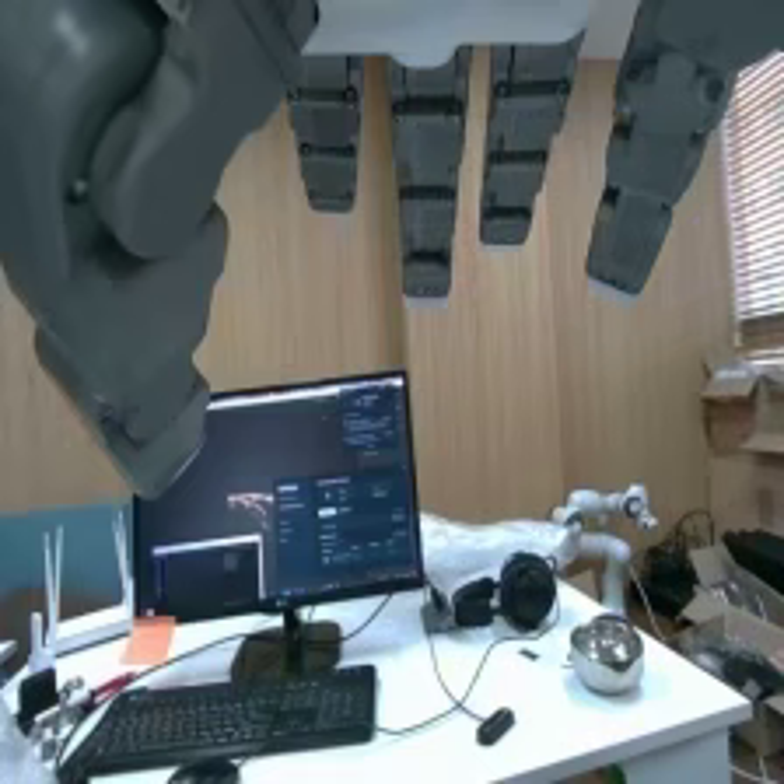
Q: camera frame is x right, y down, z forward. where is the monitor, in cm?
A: [-18.0, 15.7, 95.1]
